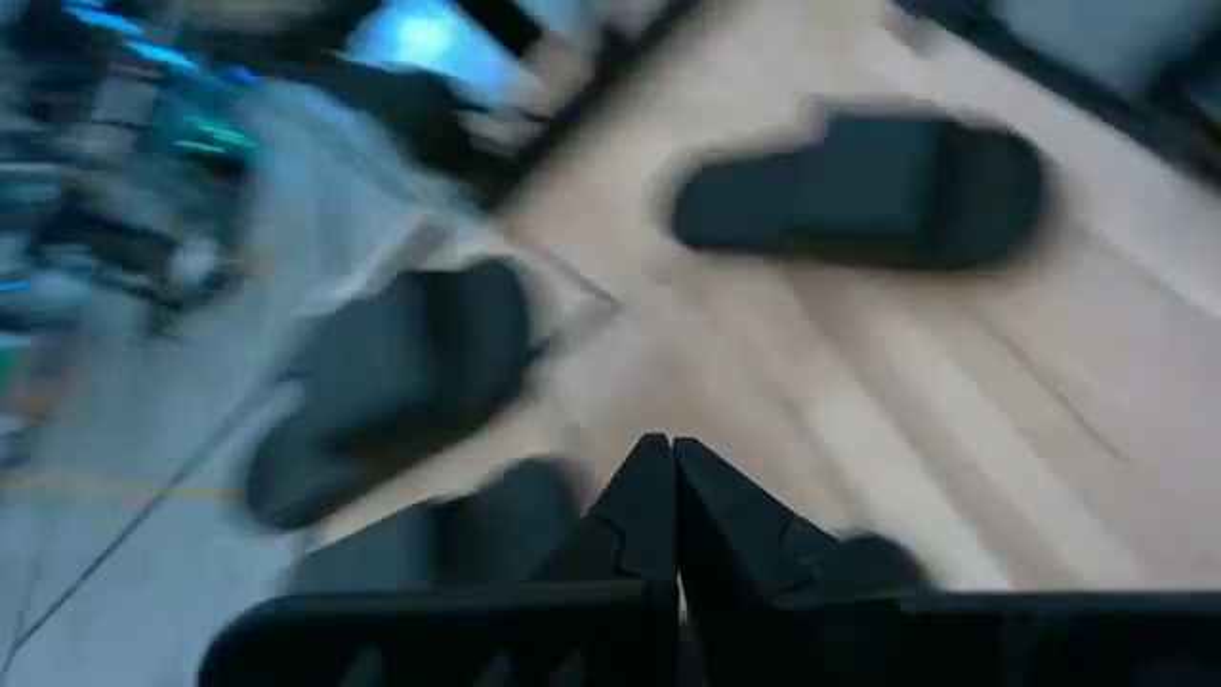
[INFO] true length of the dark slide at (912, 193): 22.6 cm
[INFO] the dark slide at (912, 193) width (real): 8.4 cm
